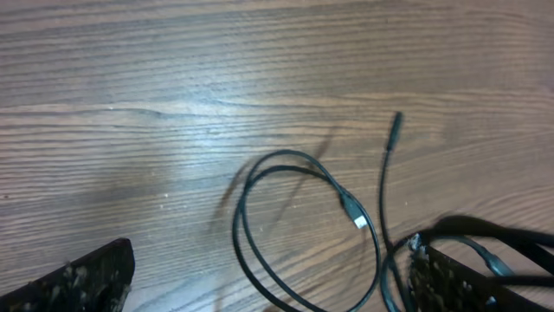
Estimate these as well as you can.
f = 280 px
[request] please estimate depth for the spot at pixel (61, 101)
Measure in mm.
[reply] 225
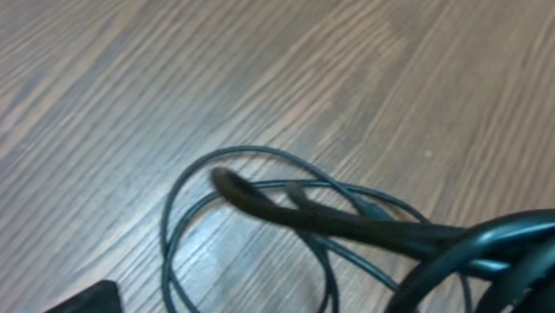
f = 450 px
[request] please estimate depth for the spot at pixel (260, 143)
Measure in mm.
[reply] 340
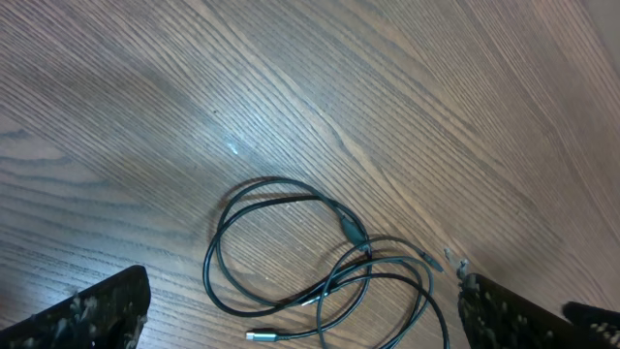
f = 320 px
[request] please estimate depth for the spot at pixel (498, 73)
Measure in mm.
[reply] 389
